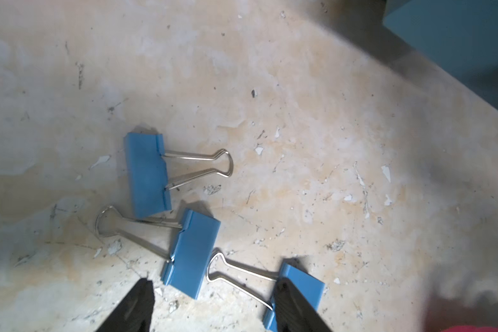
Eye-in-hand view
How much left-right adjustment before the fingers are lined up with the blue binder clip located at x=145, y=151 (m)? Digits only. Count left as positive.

0.048

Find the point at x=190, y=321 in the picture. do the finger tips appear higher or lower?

higher

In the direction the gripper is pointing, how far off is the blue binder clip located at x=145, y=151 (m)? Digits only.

0.069

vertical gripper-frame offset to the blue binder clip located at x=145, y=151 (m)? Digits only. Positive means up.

0.032

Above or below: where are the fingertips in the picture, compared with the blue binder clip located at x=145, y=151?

below

